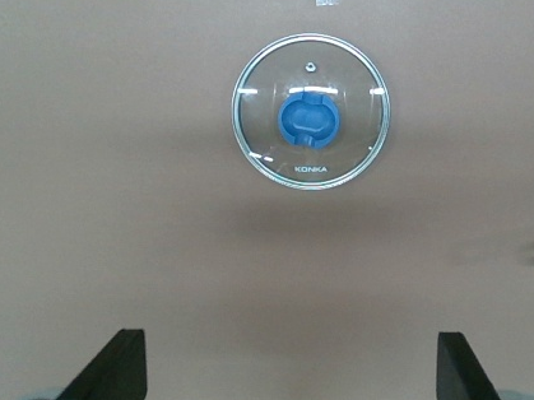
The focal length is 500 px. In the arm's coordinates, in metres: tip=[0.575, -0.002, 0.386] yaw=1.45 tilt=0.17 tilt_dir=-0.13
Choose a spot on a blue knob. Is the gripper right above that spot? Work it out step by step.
Blue knob: at (309, 114)
Going straight down, the gripper lands at: (314, 131)
Gap right in the picture ~ -0.005 m
Gap up in the picture ~ 0.018 m
Picture right, in the arm's axes = (cos(yaw), sin(yaw)) = (cos(1.45), sin(1.45)) = (0.121, 0.993)
Picture up, in the arm's axes = (-sin(yaw), cos(yaw)) = (-0.993, 0.121)
Move = gap right * picture right + gap up * picture up = -0.005 * (0.121, 0.993) + 0.018 * (-0.993, 0.121) = (-0.018, -0.003) m
New position = tip + move = (0.575, -0.002) + (-0.018, -0.003) = (0.557, -0.005) m
Length of the move = sqrt((-0.018)**2 + (-0.003)**2) = 0.018 m
Lined up (within 0.02 m)? 0.018 < 0.02, so yes
